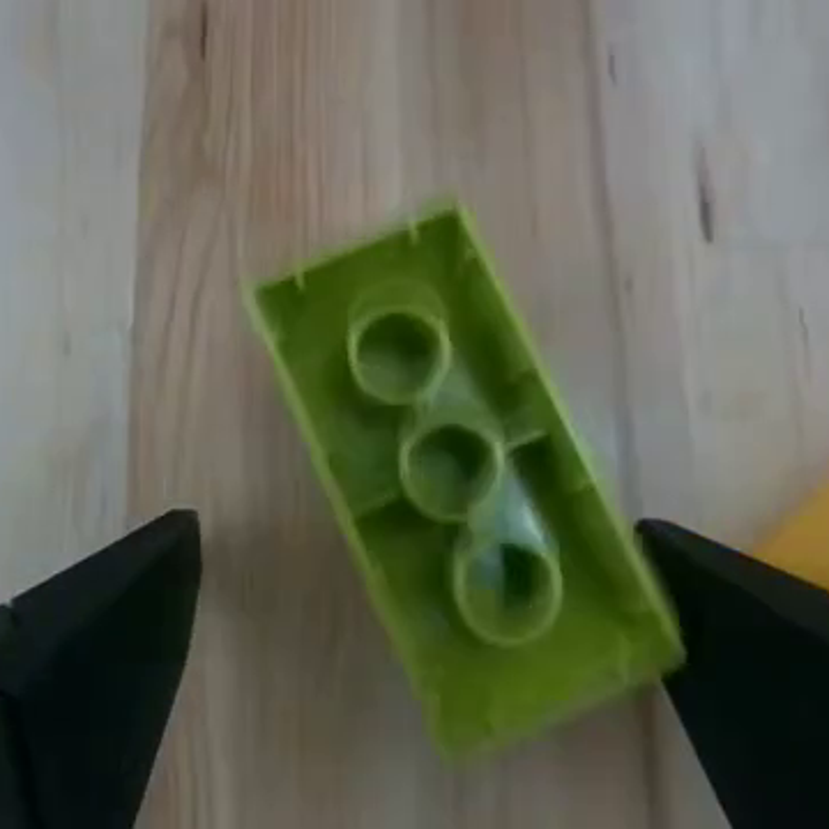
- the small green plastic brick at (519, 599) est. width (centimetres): 3.1
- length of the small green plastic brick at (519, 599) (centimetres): 6.3
